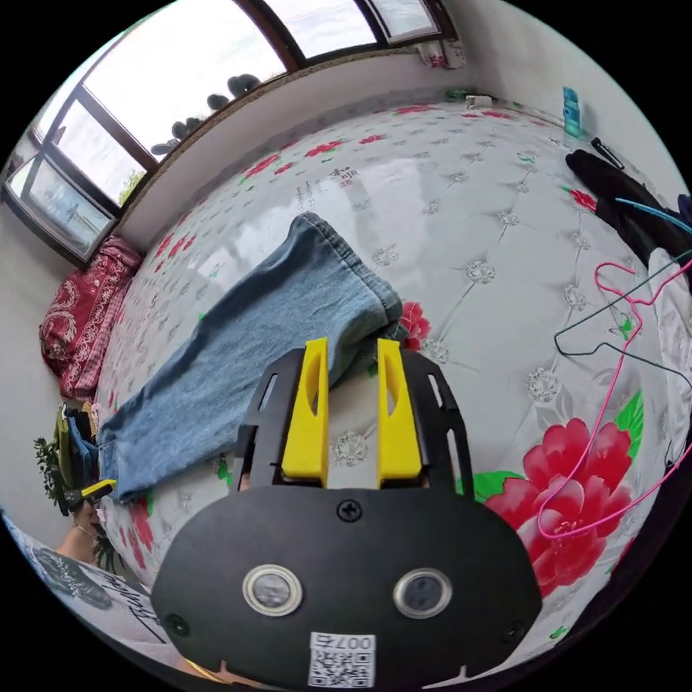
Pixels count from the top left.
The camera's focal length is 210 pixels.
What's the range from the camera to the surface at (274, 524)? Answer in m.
Maybe 0.04 m.

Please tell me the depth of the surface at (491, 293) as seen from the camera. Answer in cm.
18 cm from the camera.

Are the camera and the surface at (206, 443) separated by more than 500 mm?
no

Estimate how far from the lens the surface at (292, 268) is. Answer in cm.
Its depth is about 27 cm.

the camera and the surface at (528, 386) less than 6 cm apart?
no

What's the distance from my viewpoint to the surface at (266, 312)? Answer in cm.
Its depth is about 27 cm.

